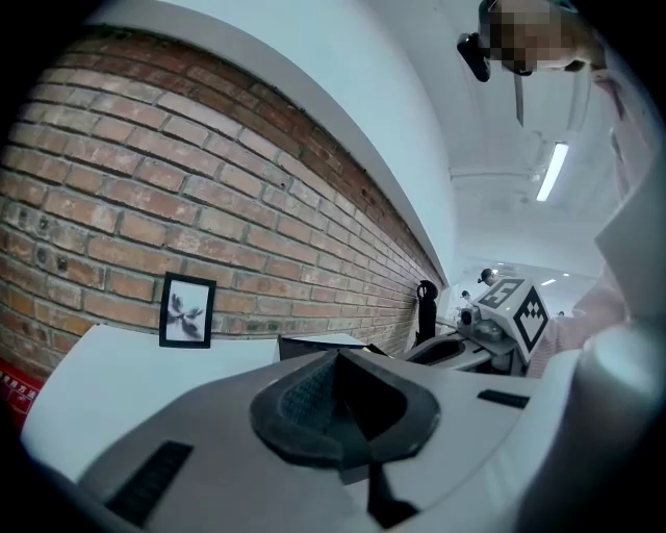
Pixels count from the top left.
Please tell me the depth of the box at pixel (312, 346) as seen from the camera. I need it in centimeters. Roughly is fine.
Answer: 31cm
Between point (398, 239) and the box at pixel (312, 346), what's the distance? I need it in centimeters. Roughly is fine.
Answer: 86cm
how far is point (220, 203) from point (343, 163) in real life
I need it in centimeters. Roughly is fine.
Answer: 46cm
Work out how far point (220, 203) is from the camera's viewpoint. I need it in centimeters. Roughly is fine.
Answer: 30cm
